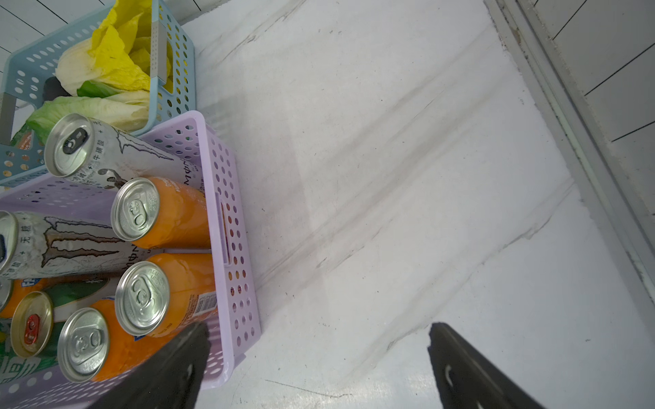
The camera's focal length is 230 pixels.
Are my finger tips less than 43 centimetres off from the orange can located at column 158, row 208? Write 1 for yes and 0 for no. 1
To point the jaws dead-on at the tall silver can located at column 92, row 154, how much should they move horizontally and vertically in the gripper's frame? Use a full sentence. The gripper should go 19.1 centimetres to the left and 3.8 centimetres up.
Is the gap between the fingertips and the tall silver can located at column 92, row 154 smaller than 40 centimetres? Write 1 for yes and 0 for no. 1
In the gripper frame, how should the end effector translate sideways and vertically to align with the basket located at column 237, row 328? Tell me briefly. It's 8.3 centimetres to the left and 11.5 centimetres down.
